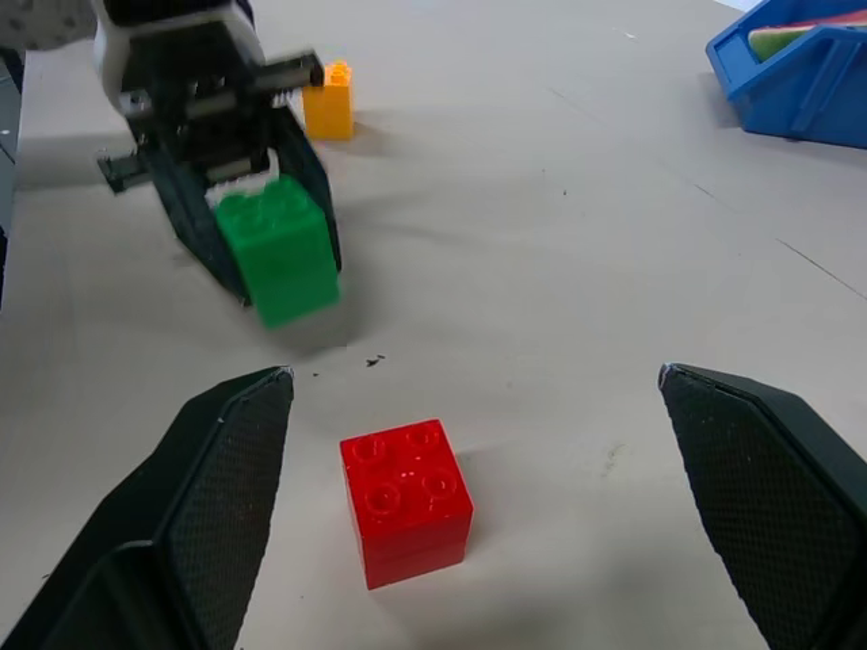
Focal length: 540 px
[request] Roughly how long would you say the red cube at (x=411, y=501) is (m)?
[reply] 0.042 m.
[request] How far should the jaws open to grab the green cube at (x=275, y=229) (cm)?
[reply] 3.1 cm.
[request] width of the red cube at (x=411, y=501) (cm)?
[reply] 2.9 cm.
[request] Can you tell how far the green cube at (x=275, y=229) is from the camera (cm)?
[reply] 17.2 cm.
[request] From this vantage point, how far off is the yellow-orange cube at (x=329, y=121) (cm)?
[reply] 33.4 cm.
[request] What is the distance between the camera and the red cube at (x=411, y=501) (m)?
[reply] 0.138 m.
